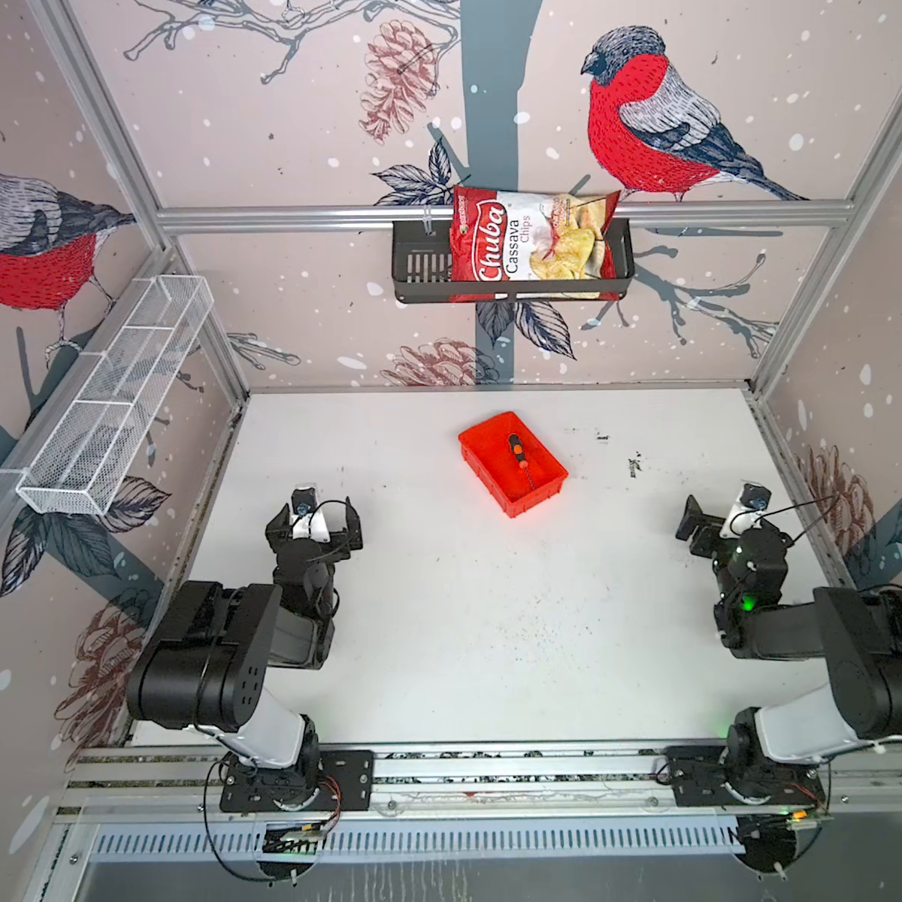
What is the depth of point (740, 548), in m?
0.722
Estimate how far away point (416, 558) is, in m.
0.964
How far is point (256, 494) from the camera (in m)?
1.063
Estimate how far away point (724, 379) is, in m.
1.281
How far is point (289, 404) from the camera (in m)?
1.252
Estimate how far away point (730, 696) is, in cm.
82.5
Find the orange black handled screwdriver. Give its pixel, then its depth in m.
(516, 445), 1.098 m
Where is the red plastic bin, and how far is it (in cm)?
(487, 450), 108.8 cm
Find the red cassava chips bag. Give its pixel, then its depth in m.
(497, 234), 0.891 m
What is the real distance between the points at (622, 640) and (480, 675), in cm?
23.3
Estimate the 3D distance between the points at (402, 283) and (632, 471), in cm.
57.2
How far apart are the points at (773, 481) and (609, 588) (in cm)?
42.5
